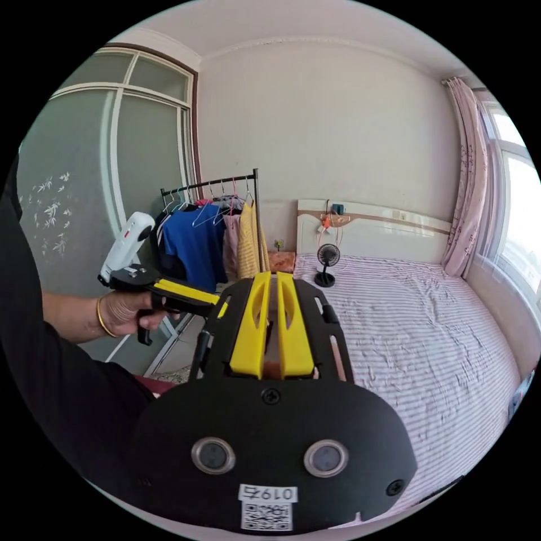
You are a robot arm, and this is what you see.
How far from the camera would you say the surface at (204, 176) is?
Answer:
~1.99 meters
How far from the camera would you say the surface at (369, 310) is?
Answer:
~1.27 meters
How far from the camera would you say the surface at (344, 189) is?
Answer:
~1.77 meters
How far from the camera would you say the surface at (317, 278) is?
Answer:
~1.72 meters
